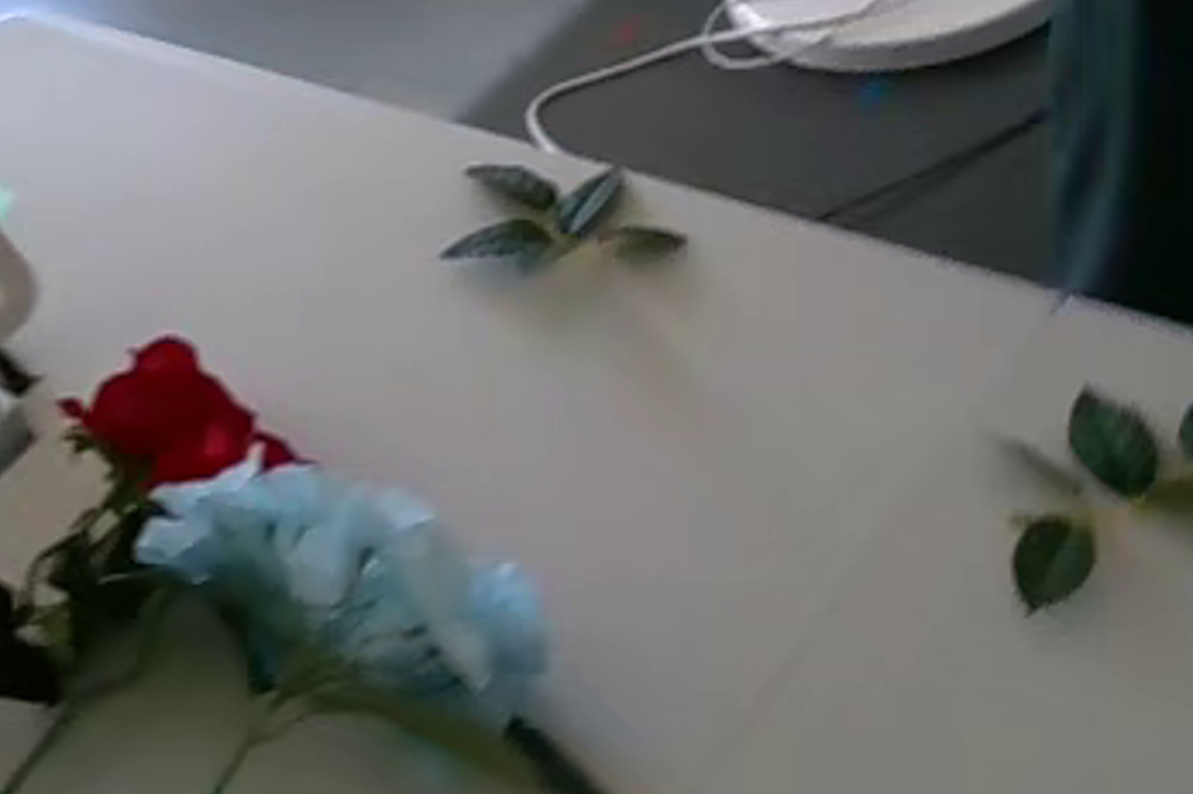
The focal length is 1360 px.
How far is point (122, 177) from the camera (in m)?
0.89
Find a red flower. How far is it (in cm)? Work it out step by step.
Position in the image: (177, 410)
Endpoints: (135, 481), (228, 389)
Size in the image = sqrt((228 - 135)**2 + (481 - 389)**2) = 131 px
Real size ~ 6.1 cm
Depth = focal length * real size / size in the image = 1360 * 6.1 / 131 = 63.3 cm
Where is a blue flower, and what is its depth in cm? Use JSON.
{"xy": [366, 599], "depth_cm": 50.2}
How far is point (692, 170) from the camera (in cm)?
190.2
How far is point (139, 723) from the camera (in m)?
0.60
